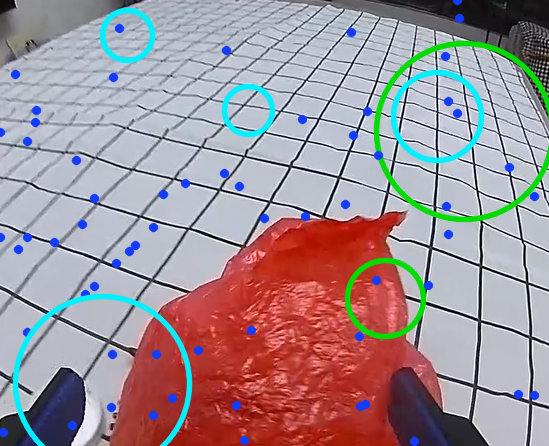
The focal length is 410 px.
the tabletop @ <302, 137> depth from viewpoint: 37 cm
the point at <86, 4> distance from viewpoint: 162 cm
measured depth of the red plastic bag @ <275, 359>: 9 cm
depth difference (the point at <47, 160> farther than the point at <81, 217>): 6 cm
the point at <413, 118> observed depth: 42 cm
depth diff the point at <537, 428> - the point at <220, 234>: -10 cm
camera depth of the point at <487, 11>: 279 cm
